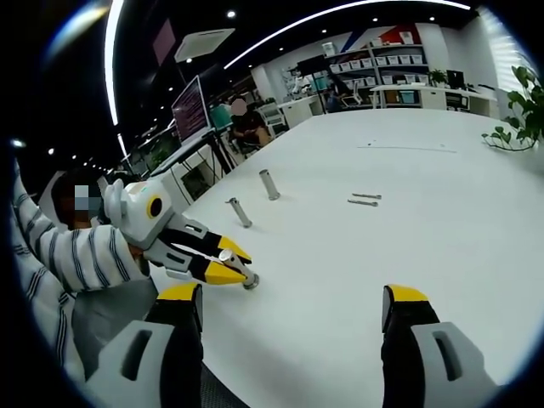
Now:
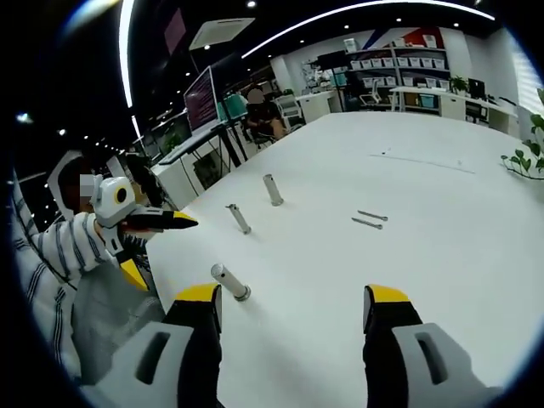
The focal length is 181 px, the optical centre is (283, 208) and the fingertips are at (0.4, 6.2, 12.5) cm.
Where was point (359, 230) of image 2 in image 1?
[355, 210]
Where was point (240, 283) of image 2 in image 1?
[249, 270]
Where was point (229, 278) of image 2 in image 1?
[237, 263]
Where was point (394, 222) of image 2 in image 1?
[388, 200]
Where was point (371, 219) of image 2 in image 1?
[366, 199]
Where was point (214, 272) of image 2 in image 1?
[223, 256]
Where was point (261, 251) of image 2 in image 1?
[264, 240]
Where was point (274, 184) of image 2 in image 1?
[270, 179]
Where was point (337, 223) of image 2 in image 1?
[334, 206]
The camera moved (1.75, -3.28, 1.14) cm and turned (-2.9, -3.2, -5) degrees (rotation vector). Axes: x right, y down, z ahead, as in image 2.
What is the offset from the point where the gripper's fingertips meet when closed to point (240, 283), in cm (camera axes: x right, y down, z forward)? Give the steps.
Same point in image 1: (249, 270)
Lens distortion: too large to triangulate
Depth ~ 22.3 cm
Right of the camera ~ -5.7 cm
Down from the camera ~ 10.1 cm
Offset = (right, down, depth) - fingertips = (-5.7, 10.1, 22.3) - (0.4, 6.2, 12.5) = (-6.1, 3.9, 9.8) cm
If I closed now, would that point be between the fingertips? no
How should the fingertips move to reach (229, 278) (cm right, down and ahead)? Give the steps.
Same point in image 1: (237, 263)
Lens distortion: too large to triangulate
Depth ~ 19.9 cm
Right of the camera ~ -6.5 cm
Down from the camera ~ 8.5 cm
Offset = (right, down, depth) - fingertips = (-6.5, 8.5, 19.9) - (0.4, 6.2, 12.5) = (-6.9, 2.3, 7.4) cm
If I closed now, would that point be between the fingertips? no
